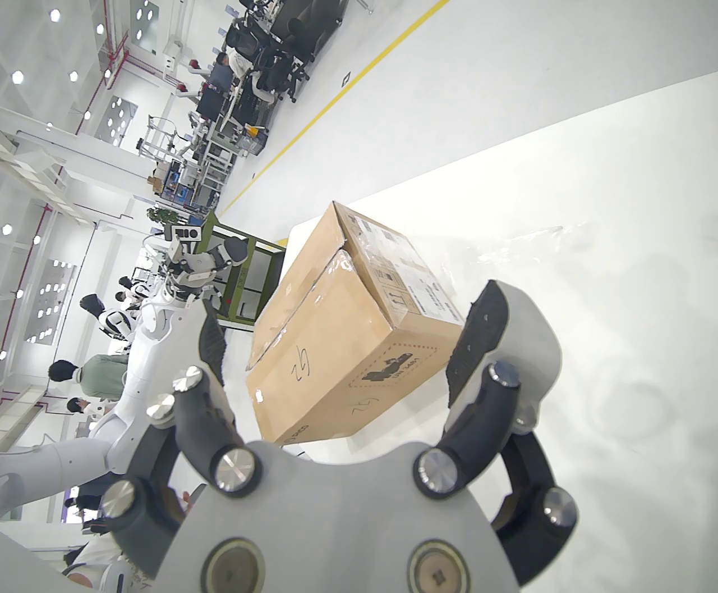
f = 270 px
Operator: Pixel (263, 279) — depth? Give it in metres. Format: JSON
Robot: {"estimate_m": 2.19}
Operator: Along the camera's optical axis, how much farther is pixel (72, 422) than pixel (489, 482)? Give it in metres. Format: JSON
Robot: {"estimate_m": 4.46}
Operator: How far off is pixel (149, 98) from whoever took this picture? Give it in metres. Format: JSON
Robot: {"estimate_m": 5.59}
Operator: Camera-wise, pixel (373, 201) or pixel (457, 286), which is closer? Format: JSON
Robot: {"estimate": "pixel (457, 286)"}
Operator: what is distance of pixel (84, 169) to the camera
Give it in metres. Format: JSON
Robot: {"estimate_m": 5.29}
